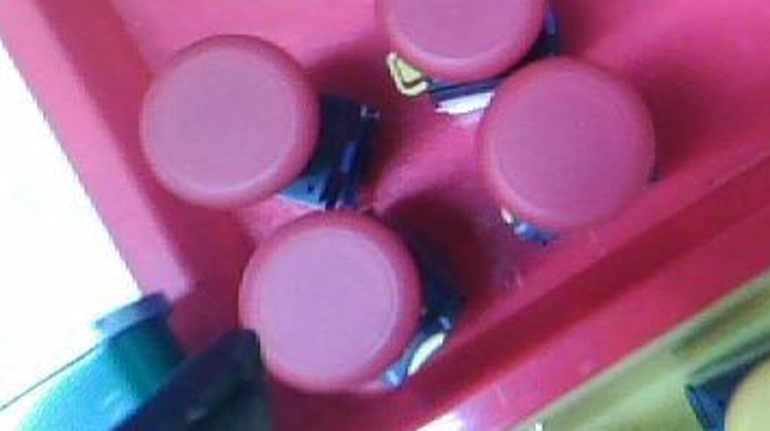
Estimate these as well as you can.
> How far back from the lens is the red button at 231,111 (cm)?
The depth is 23.0 cm.
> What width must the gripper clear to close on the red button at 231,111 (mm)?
Somewhere near 38 mm.
